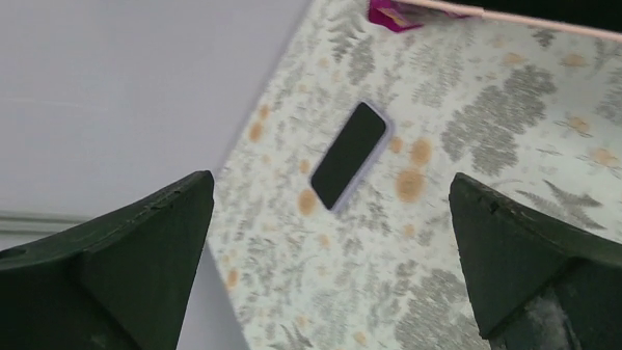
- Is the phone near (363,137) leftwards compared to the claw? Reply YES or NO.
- NO
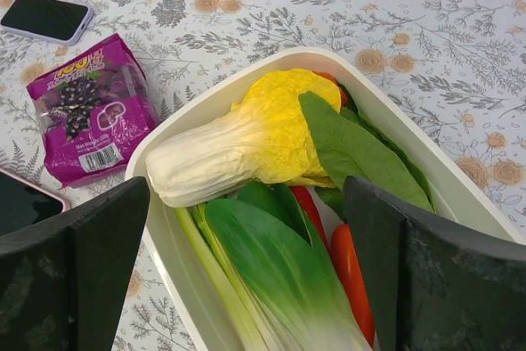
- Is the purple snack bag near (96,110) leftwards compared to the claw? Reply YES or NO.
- YES
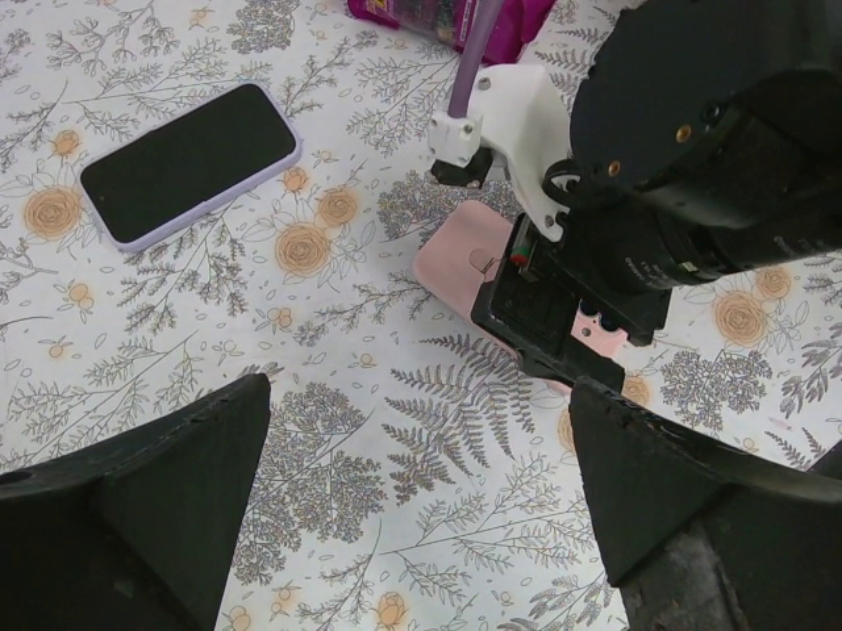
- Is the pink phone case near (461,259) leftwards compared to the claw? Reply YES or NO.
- NO
